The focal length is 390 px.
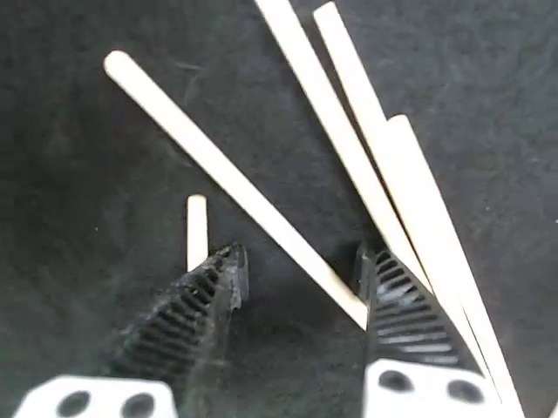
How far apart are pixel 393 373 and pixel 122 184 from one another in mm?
81

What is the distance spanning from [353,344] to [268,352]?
29 millimetres

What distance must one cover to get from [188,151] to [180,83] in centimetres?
1.7

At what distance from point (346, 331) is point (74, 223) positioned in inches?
3.63

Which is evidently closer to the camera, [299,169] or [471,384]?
[471,384]

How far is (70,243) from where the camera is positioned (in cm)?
11.6

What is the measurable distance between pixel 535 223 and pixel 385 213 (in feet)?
0.152

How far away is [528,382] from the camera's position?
14.8 centimetres

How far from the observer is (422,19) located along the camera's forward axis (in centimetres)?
9.3

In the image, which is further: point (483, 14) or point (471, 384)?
point (483, 14)

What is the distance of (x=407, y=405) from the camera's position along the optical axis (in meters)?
0.070

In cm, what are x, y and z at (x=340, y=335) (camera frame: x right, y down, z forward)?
(2.3, 4.5, 13.5)

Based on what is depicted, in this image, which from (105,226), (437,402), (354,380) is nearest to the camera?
(437,402)

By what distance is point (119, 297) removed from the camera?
0.410ft

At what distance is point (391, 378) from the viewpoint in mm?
76

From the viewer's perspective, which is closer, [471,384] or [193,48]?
[471,384]

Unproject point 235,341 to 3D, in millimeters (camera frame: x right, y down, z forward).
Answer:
(-13, 47, 135)

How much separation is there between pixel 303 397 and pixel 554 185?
10.9 centimetres

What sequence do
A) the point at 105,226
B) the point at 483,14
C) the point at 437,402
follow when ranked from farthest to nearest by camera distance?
1. the point at 105,226
2. the point at 483,14
3. the point at 437,402

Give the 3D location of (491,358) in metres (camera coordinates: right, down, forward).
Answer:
(0.075, 0.053, 0.137)

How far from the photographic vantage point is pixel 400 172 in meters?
0.107

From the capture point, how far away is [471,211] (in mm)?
116

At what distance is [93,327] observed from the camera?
0.130 metres
